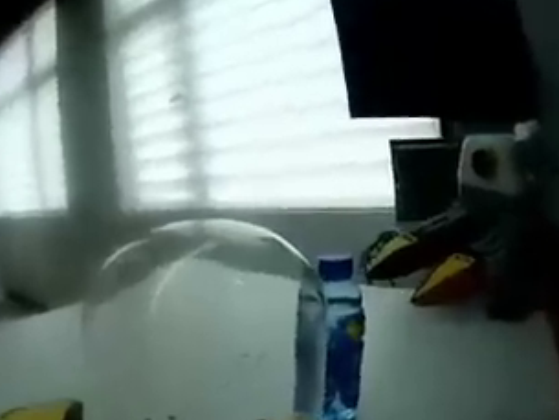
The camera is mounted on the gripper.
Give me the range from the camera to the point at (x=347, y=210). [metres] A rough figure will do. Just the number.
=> 1.5
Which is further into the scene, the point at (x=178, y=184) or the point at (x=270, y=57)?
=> point at (x=178, y=184)
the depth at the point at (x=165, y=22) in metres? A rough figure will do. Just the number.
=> 1.8
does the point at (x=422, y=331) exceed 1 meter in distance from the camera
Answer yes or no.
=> No
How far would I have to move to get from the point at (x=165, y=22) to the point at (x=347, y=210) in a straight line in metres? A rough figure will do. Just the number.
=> 1.3
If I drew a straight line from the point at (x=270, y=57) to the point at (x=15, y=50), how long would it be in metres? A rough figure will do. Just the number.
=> 2.4
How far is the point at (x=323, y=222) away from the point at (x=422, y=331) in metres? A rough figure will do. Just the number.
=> 0.8
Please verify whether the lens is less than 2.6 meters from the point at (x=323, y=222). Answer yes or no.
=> Yes
